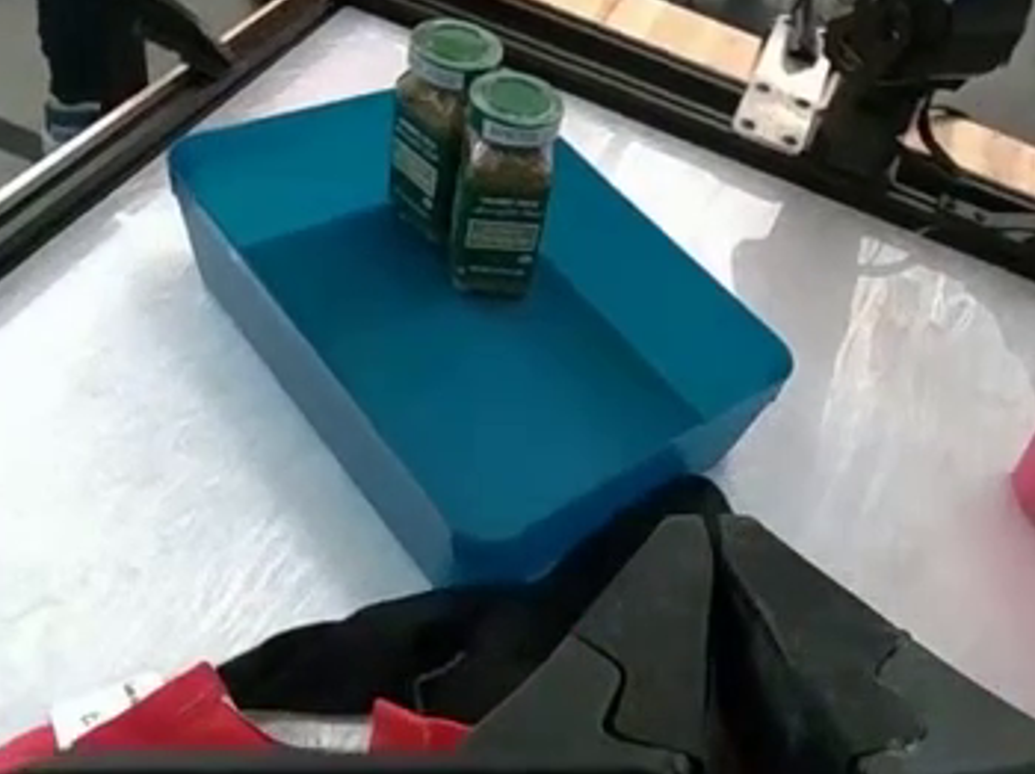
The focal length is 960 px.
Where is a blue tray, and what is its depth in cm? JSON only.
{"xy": [507, 415], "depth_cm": 46.2}
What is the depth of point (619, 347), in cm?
51.0
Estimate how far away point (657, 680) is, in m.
0.07
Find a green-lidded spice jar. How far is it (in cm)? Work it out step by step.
Position in the image: (453, 48)
Edges: (405, 216), (463, 21)
Apparent size = √((463 − 405)² + (216 − 21)²) = 203 px
Real size ≈ 10.7 cm
Distance from the camera = focal length × real size ÷ apparent size = 960 × 10.7 ÷ 203 = 50.6 cm
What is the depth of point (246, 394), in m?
0.43
